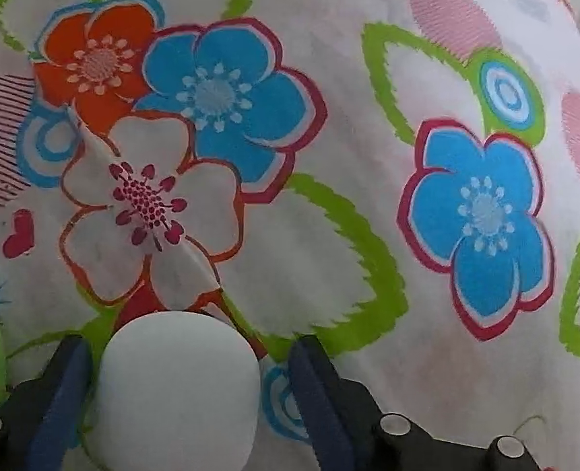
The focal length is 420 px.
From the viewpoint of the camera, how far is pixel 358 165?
148 millimetres

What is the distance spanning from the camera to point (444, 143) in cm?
15.7

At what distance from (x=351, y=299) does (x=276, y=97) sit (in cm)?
7.7

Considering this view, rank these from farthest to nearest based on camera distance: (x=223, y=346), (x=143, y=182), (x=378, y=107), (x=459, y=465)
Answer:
(x=378, y=107), (x=143, y=182), (x=223, y=346), (x=459, y=465)

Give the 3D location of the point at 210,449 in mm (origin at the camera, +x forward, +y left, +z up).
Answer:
(103, 19, -59)

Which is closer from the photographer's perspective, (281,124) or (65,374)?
(65,374)

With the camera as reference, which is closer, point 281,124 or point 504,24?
point 281,124

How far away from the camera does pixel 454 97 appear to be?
0.539 feet

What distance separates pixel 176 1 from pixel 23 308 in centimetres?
14.0

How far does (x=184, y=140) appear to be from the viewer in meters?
0.139

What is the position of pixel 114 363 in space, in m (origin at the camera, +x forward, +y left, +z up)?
(0.104, 0.048, -0.036)

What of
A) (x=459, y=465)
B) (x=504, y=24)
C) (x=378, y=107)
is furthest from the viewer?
(x=504, y=24)

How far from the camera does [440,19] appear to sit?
0.176m

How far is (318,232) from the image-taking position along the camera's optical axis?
5.48 inches

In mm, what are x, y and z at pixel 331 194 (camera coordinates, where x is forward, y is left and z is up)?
(143, -15, 14)

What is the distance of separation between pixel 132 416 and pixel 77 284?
0.159 feet

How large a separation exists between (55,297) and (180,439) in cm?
6.3

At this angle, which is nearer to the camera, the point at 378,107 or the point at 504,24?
the point at 378,107

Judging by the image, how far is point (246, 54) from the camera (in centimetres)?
15.2

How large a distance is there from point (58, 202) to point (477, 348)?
0.160 m

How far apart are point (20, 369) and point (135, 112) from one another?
0.330 ft

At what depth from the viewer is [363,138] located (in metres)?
0.151

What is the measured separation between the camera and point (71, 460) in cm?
10.8
